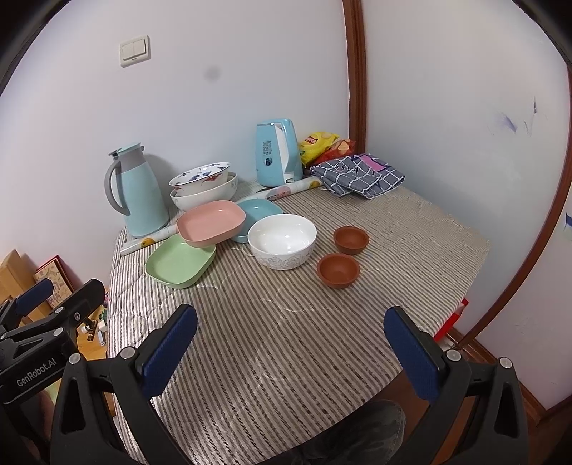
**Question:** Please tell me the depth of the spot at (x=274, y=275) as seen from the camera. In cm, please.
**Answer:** about 39.3 cm

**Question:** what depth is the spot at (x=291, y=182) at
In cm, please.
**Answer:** about 63.2 cm

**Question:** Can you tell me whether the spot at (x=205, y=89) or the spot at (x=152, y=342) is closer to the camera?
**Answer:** the spot at (x=152, y=342)

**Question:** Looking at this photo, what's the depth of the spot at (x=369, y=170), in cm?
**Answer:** about 66.6 cm

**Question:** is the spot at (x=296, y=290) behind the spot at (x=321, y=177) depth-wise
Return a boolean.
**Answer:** false

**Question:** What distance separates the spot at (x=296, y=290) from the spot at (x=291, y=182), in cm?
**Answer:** about 37.1 cm

